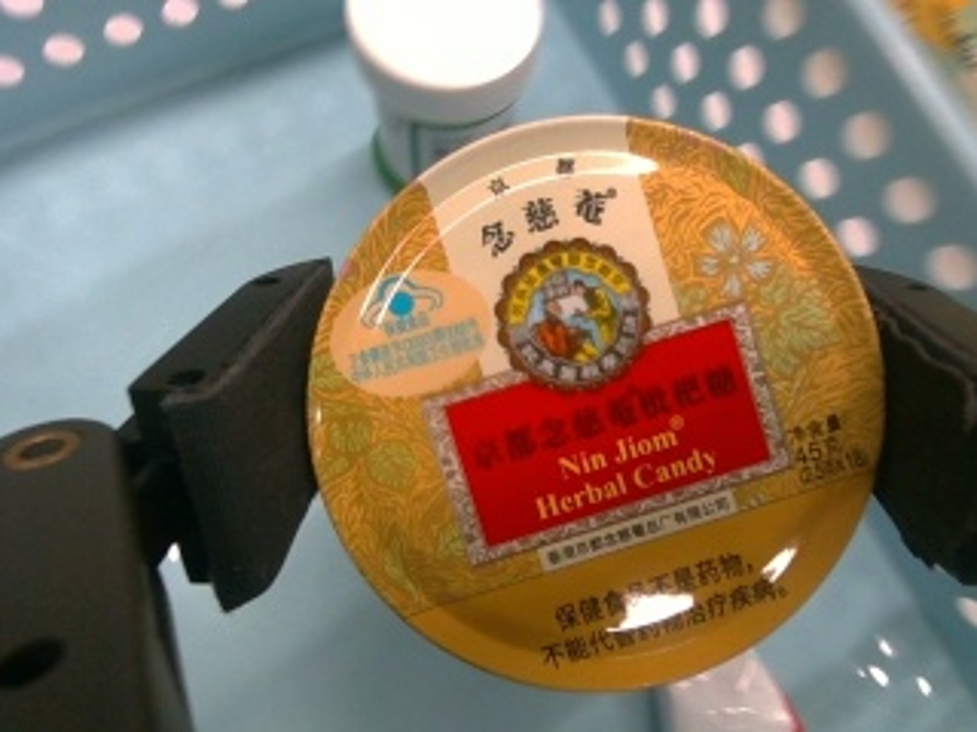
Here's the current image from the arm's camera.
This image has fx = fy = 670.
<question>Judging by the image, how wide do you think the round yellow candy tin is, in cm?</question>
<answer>It measures about 6.2 cm.</answer>
